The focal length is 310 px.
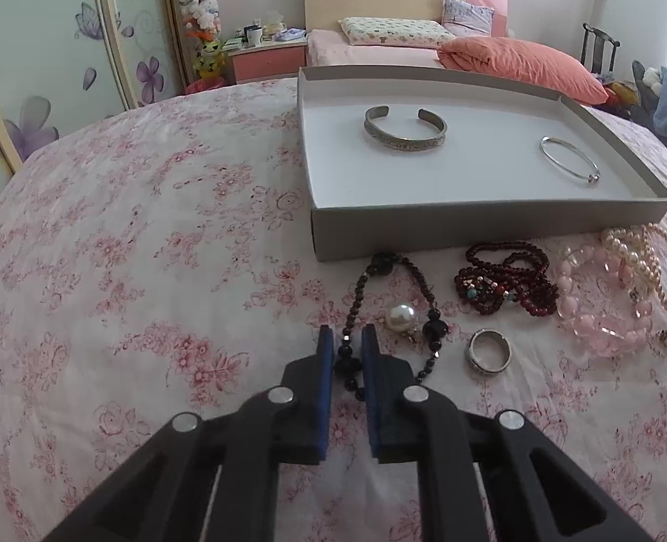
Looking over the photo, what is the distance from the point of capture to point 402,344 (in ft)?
0.42

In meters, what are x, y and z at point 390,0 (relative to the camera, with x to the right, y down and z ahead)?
(0.354, -1.762, 1.445)

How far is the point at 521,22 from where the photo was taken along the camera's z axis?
1.56 m

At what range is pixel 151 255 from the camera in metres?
0.16

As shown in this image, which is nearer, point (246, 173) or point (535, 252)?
point (535, 252)

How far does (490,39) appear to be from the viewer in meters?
0.95

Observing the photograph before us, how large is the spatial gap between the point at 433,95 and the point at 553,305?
24.1 centimetres

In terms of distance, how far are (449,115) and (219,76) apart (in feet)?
6.31

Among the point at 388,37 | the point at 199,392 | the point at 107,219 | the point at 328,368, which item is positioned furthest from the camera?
the point at 388,37

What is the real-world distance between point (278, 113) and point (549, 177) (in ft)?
0.80

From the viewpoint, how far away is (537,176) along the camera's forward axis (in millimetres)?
200

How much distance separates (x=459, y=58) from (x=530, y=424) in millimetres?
1515

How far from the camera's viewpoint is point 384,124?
0.770 feet

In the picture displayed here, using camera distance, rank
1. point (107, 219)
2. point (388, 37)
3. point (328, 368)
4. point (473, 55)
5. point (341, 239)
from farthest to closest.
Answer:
point (388, 37) → point (473, 55) → point (107, 219) → point (341, 239) → point (328, 368)

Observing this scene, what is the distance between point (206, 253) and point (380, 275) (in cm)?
9.3

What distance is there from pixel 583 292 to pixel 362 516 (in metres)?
0.16

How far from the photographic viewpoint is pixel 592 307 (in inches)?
5.19

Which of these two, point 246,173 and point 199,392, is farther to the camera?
point 246,173

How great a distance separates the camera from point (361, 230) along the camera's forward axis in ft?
0.45

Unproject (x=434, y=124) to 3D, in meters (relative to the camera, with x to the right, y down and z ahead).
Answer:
(0.085, -0.125, 0.236)

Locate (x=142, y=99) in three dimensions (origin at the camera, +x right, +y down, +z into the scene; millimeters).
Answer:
(-991, -860, 1197)

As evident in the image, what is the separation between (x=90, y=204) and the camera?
19.4 cm
